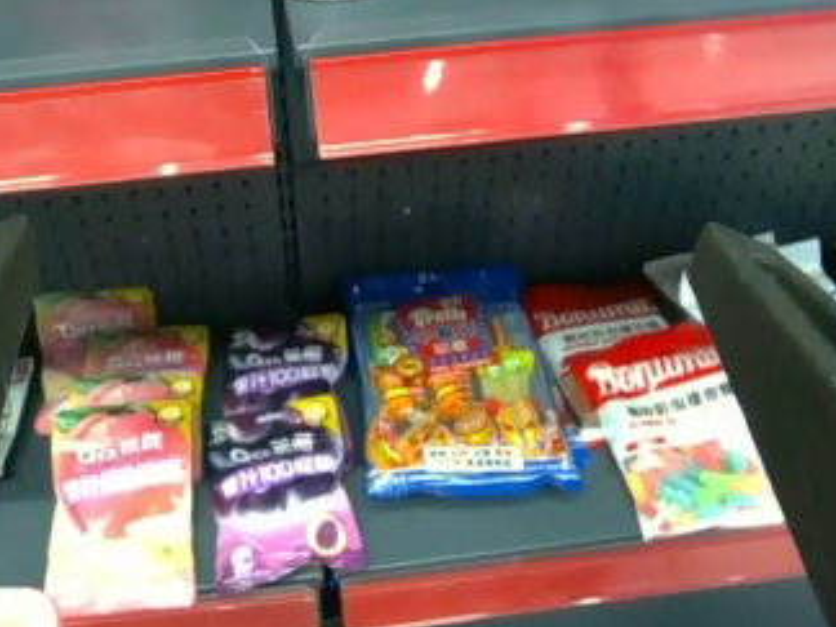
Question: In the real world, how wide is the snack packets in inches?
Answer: 6

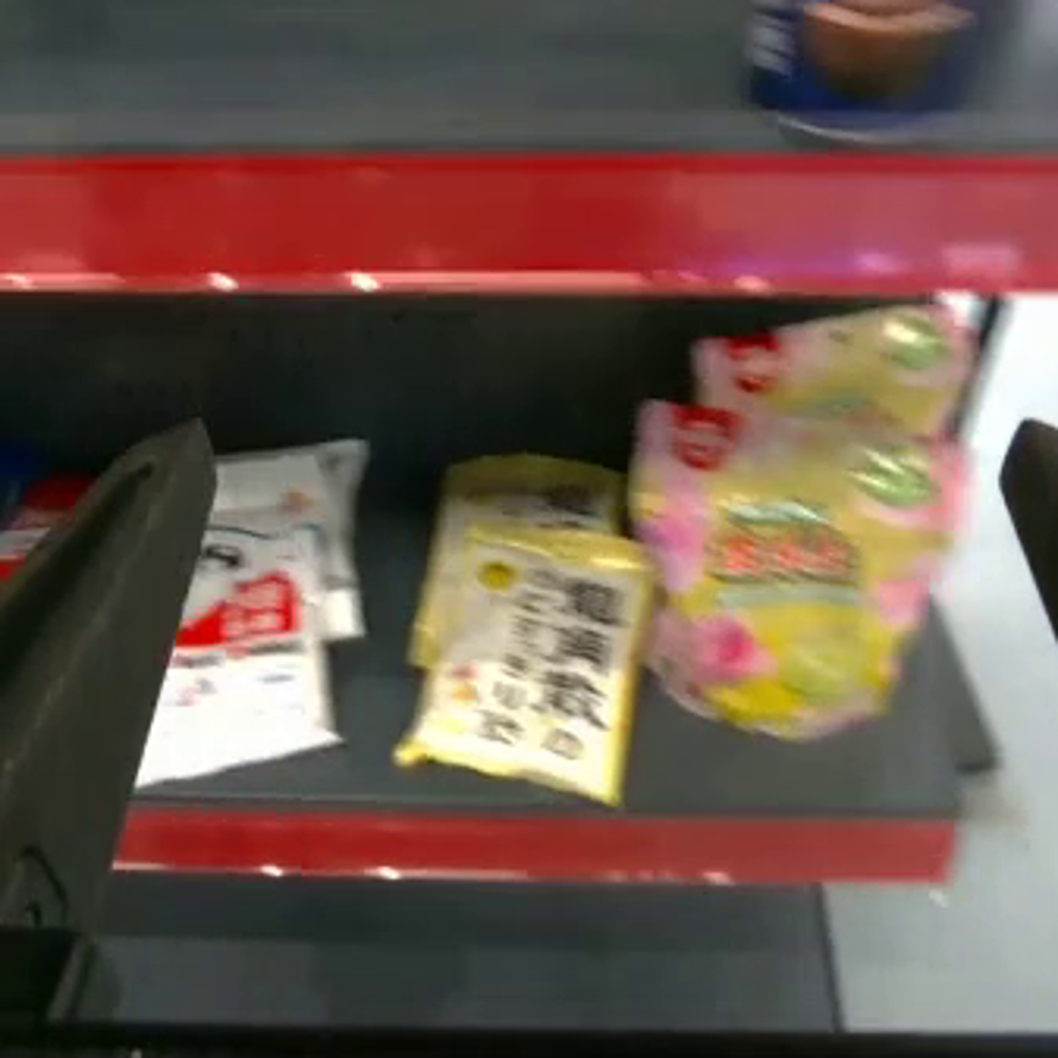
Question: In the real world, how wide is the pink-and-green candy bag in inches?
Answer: 6

